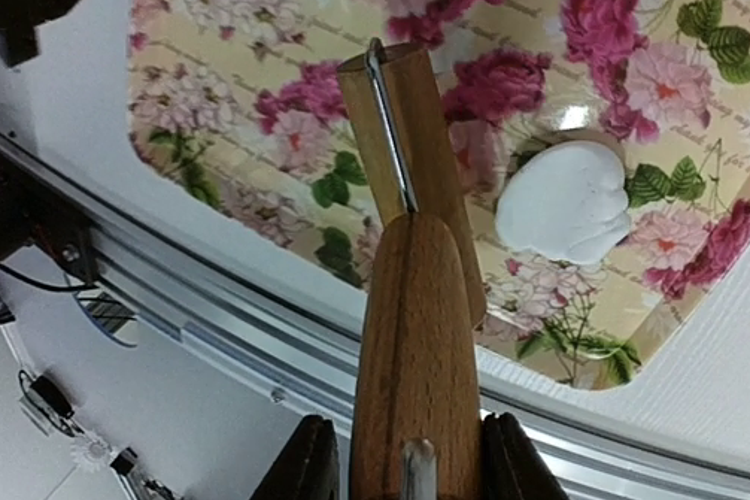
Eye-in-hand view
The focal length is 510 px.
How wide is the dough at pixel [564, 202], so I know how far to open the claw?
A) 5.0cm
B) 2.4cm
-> A) 5.0cm
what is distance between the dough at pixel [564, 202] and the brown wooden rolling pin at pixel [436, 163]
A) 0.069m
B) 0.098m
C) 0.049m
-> A) 0.069m
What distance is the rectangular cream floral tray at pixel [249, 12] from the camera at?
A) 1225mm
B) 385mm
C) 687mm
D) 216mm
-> D) 216mm
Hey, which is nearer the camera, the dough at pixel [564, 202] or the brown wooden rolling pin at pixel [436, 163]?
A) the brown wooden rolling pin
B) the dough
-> A) the brown wooden rolling pin
